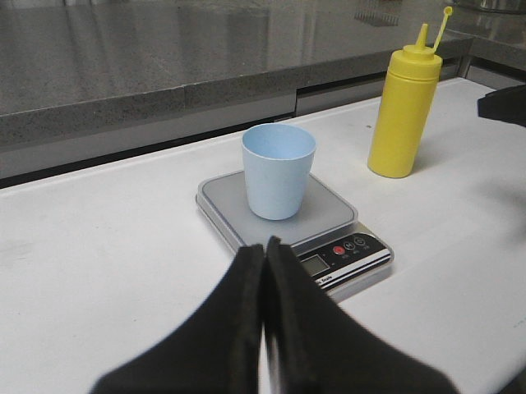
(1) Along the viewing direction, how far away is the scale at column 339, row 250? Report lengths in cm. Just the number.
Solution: 41.6
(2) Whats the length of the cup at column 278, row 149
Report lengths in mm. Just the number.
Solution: 103
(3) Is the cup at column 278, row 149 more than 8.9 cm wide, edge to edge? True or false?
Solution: False
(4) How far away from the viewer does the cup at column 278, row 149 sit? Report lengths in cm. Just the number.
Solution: 44.5
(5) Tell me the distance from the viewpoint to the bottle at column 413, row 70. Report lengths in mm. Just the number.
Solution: 479
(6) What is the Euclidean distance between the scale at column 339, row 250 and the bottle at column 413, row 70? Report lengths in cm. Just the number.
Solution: 23.5
